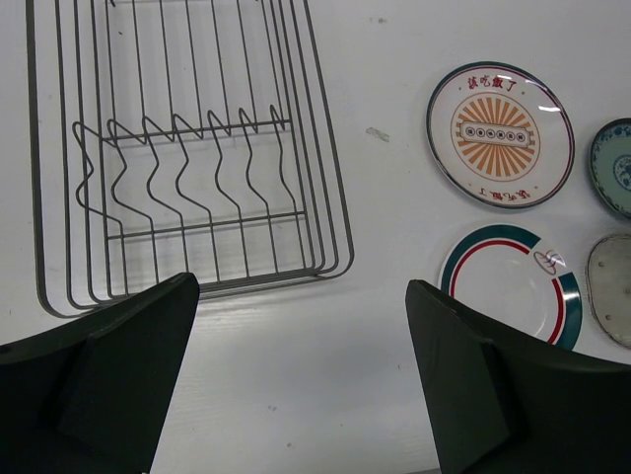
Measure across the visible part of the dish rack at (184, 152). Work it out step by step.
True size ≈ 33.7 cm
Edges: (31, 159), (335, 145)
Size in pixels = √((335 - 31)² + (159 - 145)²) = 304 px
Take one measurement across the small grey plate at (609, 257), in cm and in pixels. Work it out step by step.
True size ≈ 12.2 cm
Edges: (608, 237), (608, 335)
Size in pixels = 335 - 237 = 98 px
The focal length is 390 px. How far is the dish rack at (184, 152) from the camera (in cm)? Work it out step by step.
Depth = focal length × true size / size in pixels = 390 × 33.7 / 304 = 43.2 cm
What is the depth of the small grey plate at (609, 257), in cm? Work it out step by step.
Depth = focal length × true size / size in pixels = 390 × 12.2 / 98 = 48.6 cm
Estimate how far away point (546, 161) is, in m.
0.502
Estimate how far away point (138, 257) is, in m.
0.410
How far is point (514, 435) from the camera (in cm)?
6.9
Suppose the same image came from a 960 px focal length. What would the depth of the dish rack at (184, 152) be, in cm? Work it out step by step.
Depth = focal length × true size / size in pixels = 960 × 33.7 / 304 = 106.4 cm
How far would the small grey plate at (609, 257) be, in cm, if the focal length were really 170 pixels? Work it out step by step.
Depth = focal length × true size / size in pixels = 170 × 12.2 / 98 = 21.2 cm
